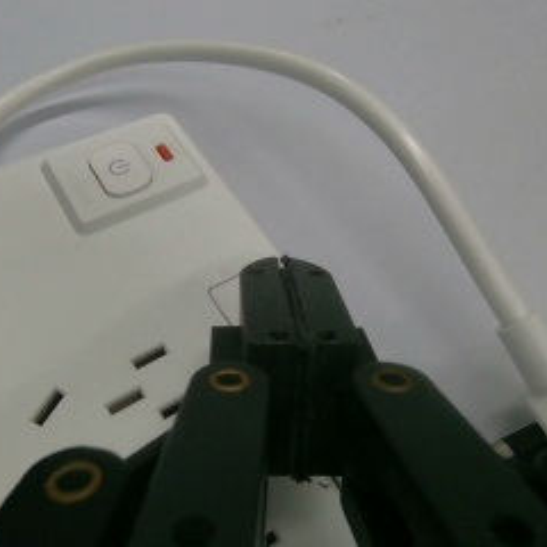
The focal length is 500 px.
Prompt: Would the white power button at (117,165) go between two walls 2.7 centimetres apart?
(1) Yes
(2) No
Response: (1) Yes

